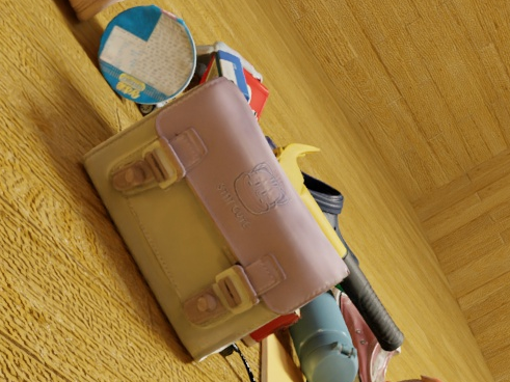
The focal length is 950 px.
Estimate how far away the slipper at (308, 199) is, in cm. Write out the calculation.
Edges: (290, 144), (350, 254)
True span across the view ≈ 18.8 cm
Span in pixels = √((350 − 290)² + (254 − 144)²) = 125 px
Distance from the camera = focal length × true span / span in pixels = 950 × 18.8 / 125 = 142.9 cm
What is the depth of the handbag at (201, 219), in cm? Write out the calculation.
Edges: (154, 113), (276, 319)
True span across the view ≈ 20.0 cm
Span in pixels = √((276 − 154)² + (319 − 113)²) = 239 px
Distance from the camera = focal length × true span / span in pixels = 950 × 20.0 / 239 = 79.5 cm
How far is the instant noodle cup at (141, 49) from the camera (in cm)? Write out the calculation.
Edges: (147, 5), (147, 104)
True span across the view ≈ 10.6 cm
Span in pixels = 104 − 5 = 99 px
Distance from the camera = focal length × true span / span in pixels = 950 × 10.6 / 99 = 101.7 cm
